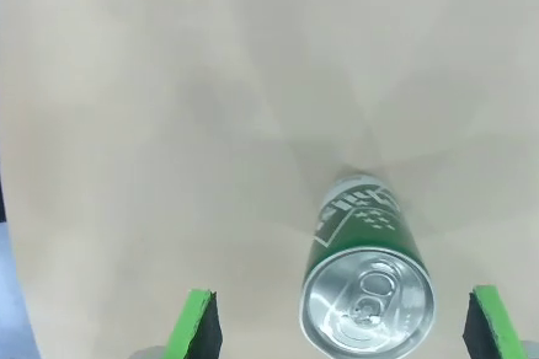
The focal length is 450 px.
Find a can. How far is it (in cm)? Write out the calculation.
Location: (367, 298)
Edge pixels: (307, 270), (425, 270)
Size in the image = 425 - 307 = 118 px
Physical size ≈ 4.4 cm
Depth = focal length × physical size / size in the image = 450 × 4.4 / 118 = 16.8 cm
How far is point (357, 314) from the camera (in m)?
0.161
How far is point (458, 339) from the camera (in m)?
0.299
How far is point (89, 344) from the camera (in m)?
0.344
